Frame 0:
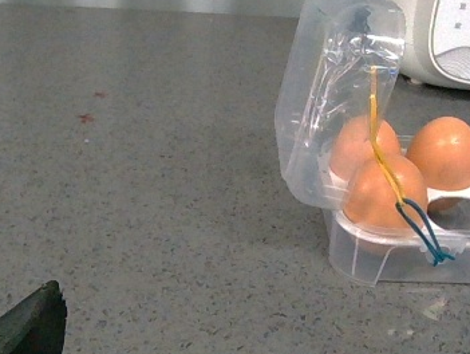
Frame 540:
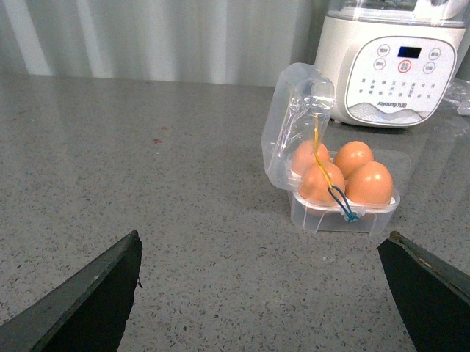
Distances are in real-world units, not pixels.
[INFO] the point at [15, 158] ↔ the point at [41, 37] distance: 46.6 cm
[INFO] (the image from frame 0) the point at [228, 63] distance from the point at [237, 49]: 5.0 cm
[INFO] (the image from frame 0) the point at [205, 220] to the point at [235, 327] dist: 8.6 cm
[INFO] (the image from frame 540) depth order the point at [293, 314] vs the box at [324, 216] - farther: the box at [324, 216]
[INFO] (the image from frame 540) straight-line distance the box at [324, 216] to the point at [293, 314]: 9.3 cm
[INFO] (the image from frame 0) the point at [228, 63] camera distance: 56.6 cm
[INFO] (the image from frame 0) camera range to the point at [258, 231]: 30.9 cm
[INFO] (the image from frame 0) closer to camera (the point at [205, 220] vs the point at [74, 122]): the point at [205, 220]
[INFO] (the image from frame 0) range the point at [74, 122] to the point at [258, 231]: 19.7 cm
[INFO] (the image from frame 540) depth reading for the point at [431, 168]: 40.6 cm
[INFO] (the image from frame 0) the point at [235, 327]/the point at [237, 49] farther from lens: the point at [237, 49]
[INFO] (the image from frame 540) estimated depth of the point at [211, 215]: 29.1 cm
